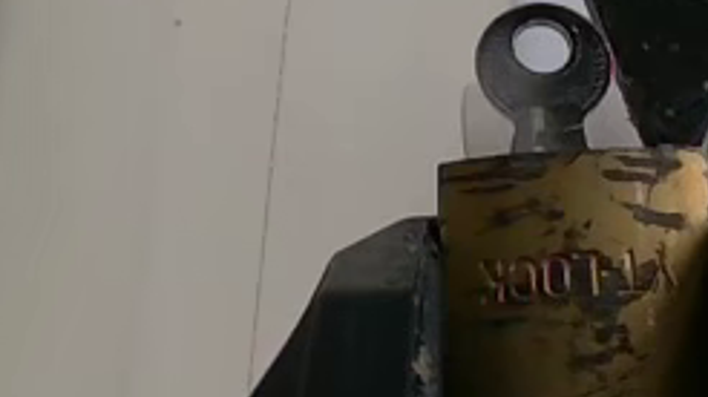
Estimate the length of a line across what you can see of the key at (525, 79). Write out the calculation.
Real size ≈ 1.2 cm
Edge pixels: (479, 79), (608, 79)
Apparent size = 608 - 479 = 129 px
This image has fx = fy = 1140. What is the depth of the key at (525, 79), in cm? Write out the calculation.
Distance = focal length * real size / apparent size = 1140 * 1.2 / 129 = 10.6 cm
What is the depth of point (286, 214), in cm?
41.3
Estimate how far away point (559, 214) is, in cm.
9.4
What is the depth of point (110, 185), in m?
0.292
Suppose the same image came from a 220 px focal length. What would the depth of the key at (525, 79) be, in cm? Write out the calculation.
Distance = focal length * real size / apparent size = 220 * 1.2 / 129 = 2.0 cm
